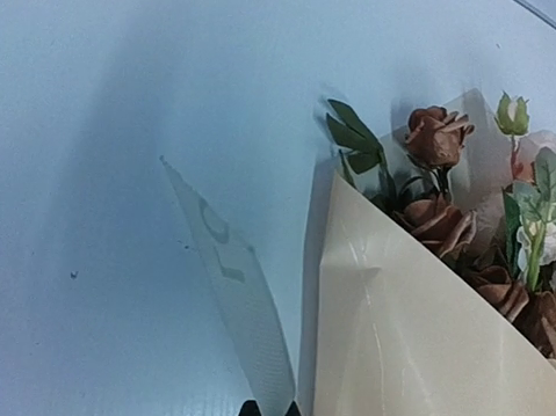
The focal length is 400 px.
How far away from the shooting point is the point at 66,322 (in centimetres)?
17.7

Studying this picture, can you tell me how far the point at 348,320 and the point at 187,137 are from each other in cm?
13.4

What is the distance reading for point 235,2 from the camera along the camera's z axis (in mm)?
248

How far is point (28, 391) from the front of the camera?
0.530 ft

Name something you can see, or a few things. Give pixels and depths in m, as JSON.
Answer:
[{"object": "paper", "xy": [434, 382], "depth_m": 0.183}, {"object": "ribbon", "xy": [243, 303], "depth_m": 0.204}]

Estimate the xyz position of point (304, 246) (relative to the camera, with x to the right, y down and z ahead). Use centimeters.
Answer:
(1.5, 2.2, 22.1)

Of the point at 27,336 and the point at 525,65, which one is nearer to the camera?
the point at 27,336

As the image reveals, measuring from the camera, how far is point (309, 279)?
217 millimetres

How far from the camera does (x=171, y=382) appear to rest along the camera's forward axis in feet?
0.605

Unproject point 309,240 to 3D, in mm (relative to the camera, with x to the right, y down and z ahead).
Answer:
(18, 18, 223)

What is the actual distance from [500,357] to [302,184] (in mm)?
150

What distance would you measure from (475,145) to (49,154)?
293mm

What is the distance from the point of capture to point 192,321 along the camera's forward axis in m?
0.195

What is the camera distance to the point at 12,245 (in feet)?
0.580

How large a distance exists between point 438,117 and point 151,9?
198 millimetres

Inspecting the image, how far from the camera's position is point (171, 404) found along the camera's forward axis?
182 mm

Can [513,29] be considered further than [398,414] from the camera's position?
Yes
